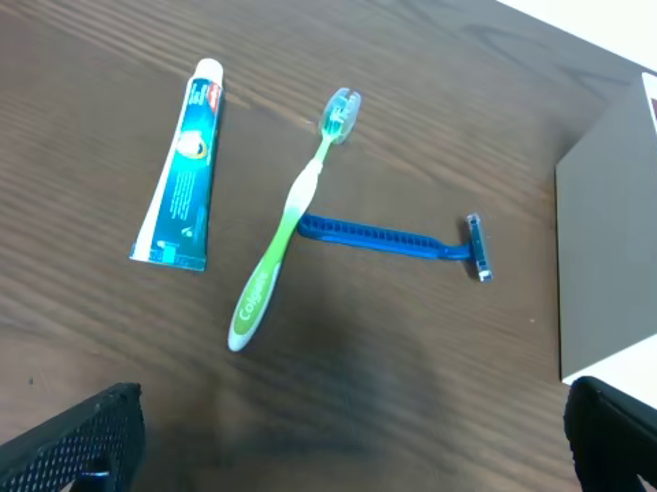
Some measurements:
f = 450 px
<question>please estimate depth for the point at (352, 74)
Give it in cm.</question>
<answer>34.9 centimetres</answer>
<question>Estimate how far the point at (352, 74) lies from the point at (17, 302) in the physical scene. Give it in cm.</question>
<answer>26.9 centimetres</answer>
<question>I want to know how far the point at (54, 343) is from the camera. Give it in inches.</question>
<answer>7.4 inches</answer>
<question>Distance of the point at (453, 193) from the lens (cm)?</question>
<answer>30.3 centimetres</answer>
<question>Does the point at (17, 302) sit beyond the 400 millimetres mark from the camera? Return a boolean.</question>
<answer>false</answer>
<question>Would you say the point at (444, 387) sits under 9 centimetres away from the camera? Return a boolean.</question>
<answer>false</answer>
